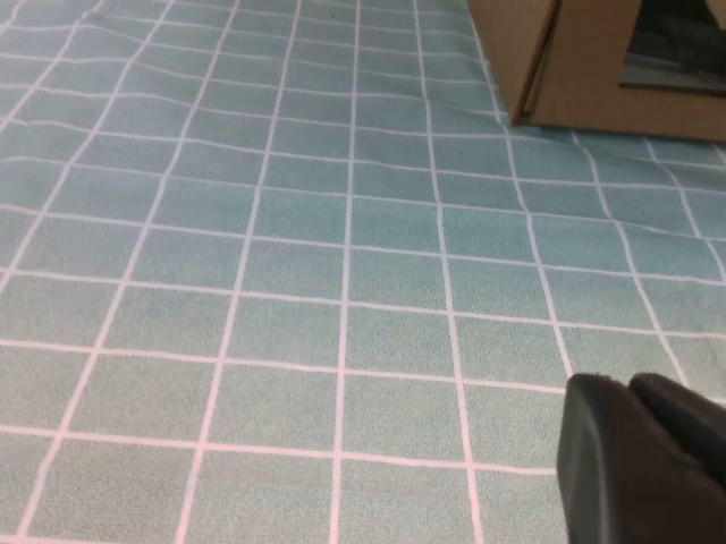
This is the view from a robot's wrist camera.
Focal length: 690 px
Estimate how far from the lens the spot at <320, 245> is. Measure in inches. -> 13.3
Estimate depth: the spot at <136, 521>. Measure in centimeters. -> 22.4
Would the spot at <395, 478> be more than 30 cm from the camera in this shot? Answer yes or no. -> No
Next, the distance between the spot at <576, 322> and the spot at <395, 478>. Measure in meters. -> 0.123
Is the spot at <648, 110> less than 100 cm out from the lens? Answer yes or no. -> Yes
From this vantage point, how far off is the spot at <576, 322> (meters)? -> 0.316
